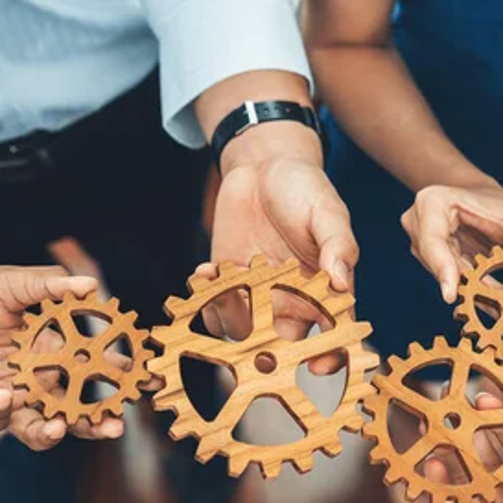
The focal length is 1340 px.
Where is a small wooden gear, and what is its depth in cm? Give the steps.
Pixel: (255, 374)
Edges: (152, 360), (374, 367)
Span in the image = sqrt((374 - 152)**2 + (367 - 360)**2) = 222 px
Actual span ~ 12.5 cm
Distance from the camera = focal length * actual span / span in the image = 1340 * 12.5 / 222 = 75.5 cm
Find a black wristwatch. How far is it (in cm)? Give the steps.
Pixel: (262, 116)
Edges: (216, 129), (317, 115)
Span in the image = sqrt((317 - 216)**2 + (129 - 115)**2) = 102 px
Actual span ~ 6.7 cm
Distance from the camera = focal length * actual span / span in the image = 1340 * 6.7 / 102 = 88.0 cm
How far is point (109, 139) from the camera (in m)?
0.99
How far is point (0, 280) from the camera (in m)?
0.80
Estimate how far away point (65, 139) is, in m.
0.96
